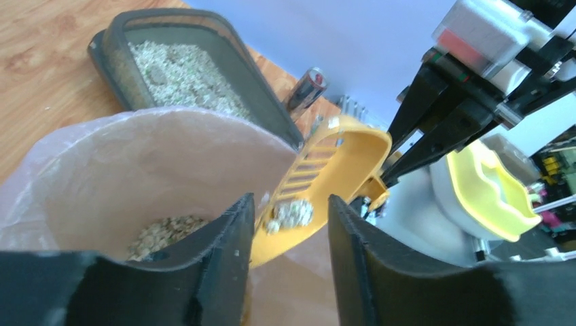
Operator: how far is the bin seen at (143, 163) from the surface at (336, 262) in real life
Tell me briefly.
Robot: Approximately 8.1 inches.
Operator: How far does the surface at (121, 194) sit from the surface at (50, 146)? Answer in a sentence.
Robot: My estimate is 4.5 inches.
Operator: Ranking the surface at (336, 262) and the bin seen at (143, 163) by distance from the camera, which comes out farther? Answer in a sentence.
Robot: The bin seen at (143, 163) is deeper.
